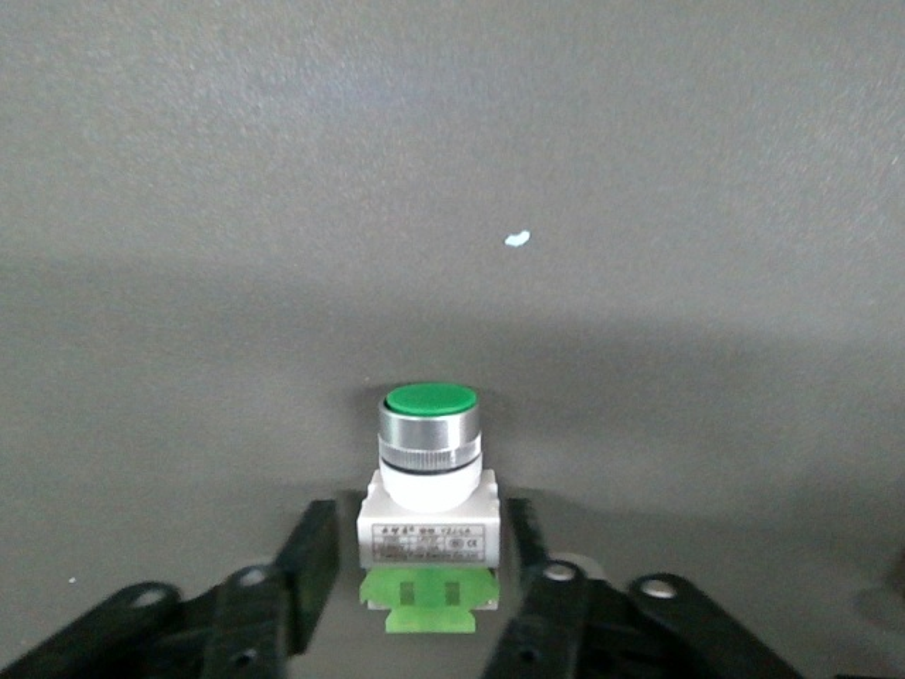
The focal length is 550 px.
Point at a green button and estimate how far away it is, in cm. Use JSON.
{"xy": [431, 399], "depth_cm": 14.7}
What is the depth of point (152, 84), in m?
0.14
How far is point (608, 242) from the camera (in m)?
0.15
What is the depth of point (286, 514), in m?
0.17
